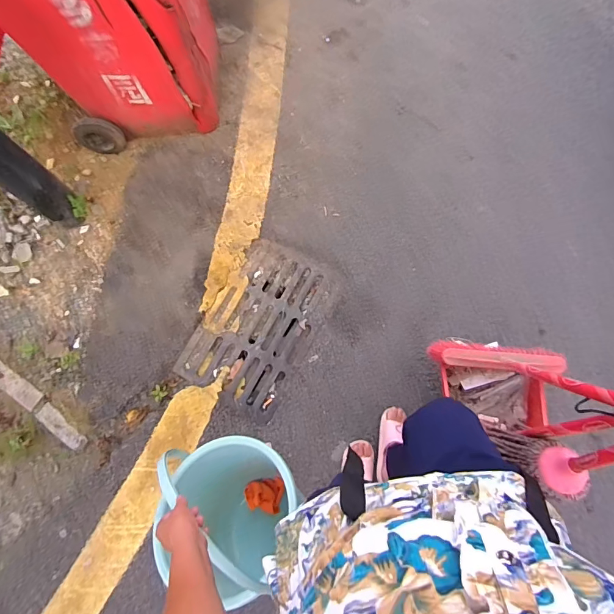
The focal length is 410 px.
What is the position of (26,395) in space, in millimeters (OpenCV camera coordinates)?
(-959, 302, 1394)

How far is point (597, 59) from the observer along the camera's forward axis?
167.1 cm

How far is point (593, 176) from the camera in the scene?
5.072 ft

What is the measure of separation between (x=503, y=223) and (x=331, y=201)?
0.64 metres

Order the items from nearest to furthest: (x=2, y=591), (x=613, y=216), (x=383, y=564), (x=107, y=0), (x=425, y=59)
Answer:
(x=383, y=564)
(x=107, y=0)
(x=2, y=591)
(x=613, y=216)
(x=425, y=59)

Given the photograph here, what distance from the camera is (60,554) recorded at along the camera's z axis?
4.222 feet

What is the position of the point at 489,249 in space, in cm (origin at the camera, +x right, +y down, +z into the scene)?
(65.6, -20.6, 146.7)

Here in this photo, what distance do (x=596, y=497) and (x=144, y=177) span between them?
189.8 centimetres

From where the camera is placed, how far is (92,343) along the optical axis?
57.31 inches

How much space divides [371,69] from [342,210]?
64.9 cm

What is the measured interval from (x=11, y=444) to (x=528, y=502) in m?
1.53

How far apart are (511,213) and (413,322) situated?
57.1cm

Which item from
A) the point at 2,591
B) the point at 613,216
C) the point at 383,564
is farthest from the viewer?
the point at 613,216

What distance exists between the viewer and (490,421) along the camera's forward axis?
1145 millimetres

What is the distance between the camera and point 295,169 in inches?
62.28

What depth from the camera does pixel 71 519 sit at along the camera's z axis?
1.33 meters

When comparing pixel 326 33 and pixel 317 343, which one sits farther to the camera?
pixel 326 33

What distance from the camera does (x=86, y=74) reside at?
131.6 cm

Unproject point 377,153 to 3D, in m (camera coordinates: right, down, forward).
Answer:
(0.276, -0.600, 1.593)

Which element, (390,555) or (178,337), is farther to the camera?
(178,337)

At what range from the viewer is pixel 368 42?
171.3cm

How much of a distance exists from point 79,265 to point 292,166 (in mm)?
888

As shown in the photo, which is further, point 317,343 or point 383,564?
point 317,343
